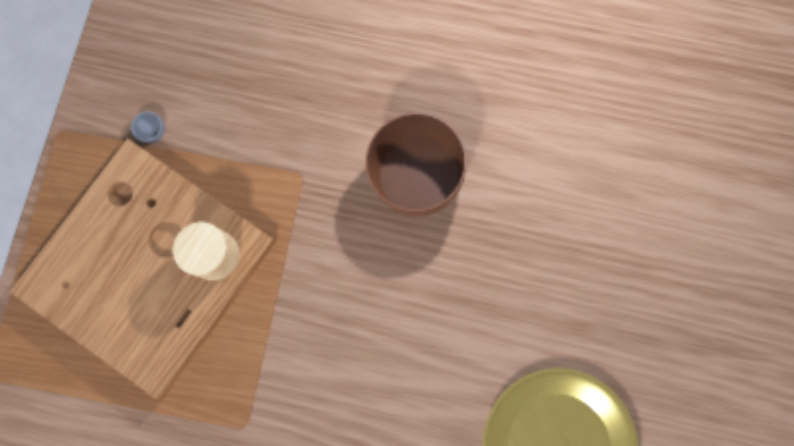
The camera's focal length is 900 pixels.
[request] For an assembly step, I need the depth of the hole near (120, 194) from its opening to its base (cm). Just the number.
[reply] 1.6
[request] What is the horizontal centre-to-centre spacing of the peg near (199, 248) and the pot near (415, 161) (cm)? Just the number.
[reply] 23.7
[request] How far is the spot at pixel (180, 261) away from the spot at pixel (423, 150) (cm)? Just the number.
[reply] 28.6
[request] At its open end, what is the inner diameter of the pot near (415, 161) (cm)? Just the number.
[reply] 10.2
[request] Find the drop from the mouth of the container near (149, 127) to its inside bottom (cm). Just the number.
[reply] 1.1
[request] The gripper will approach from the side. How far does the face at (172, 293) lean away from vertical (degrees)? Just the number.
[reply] 90
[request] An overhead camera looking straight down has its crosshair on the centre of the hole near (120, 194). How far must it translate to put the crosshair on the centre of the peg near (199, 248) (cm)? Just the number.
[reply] 12.7
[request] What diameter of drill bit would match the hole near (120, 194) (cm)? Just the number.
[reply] 2.8
